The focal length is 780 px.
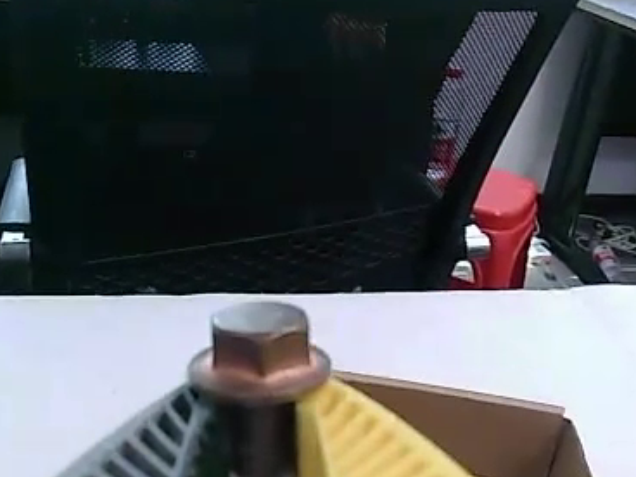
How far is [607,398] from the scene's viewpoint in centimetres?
49.7

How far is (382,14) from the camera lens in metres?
0.64

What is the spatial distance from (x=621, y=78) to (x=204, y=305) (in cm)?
170.3

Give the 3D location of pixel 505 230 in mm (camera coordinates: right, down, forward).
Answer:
(386, -16, 1625)

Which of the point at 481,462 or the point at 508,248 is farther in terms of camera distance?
the point at 508,248

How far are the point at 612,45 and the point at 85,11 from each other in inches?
62.31

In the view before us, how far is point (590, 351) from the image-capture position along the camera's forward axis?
0.55 metres

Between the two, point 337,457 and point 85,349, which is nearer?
point 337,457

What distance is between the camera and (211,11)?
0.60 metres

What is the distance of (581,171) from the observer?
6.468 ft

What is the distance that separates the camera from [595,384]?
50.9 centimetres

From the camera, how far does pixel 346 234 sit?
0.77 meters

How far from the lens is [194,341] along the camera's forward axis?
0.44m

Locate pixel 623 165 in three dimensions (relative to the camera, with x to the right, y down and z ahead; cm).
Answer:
(80.8, -19.5, 210.7)

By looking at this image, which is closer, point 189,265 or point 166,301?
point 166,301

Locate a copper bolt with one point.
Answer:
[260, 355]

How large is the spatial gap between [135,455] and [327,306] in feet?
1.36

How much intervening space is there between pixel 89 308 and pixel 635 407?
1.109 ft
